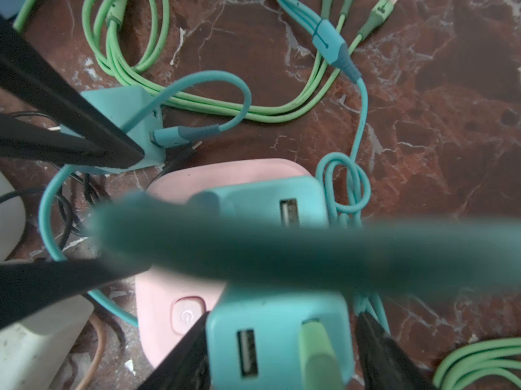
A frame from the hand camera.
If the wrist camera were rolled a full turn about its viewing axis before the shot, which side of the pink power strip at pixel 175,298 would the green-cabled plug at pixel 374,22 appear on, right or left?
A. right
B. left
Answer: A
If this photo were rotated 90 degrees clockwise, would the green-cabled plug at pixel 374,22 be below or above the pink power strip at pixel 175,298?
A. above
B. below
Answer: B
